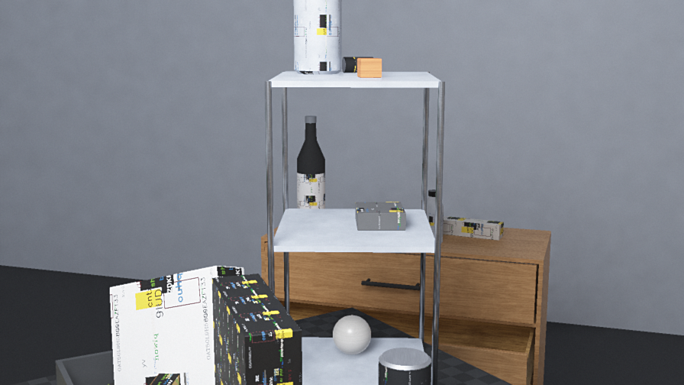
- Compute the depth of the block at x=369, y=67 in camera coordinates.
a. 1.2 metres
b. 0.8 metres
- a
- Has the box at x=380, y=216 got more than 2.9 metres of space between it and the camera?
a. No
b. Yes
- a
- Let me check the distance from the box at x=380, y=216 to the spot at pixel x=296, y=279.
a. 2.2 metres
b. 1.4 metres
c. 0.9 metres
- c
- Given 0.7 metres, is the ball at x=352, y=334 nearer the camera than that?
a. Yes
b. No
- b
- I'd like the distance from the camera to the spot at pixel x=402, y=339.
a. 1.5 metres
b. 2.2 metres
c. 4.6 metres
d. 3.2 metres
- a
- What depth would a depth sensor at the camera report for the spot at pixel x=296, y=279?
a. 2.1 metres
b. 4.1 metres
- a
- Distance of the spot at pixel x=154, y=350 from the lens?
a. 1.1 metres
b. 7.9 metres
c. 4.2 metres
d. 2.2 metres
- a
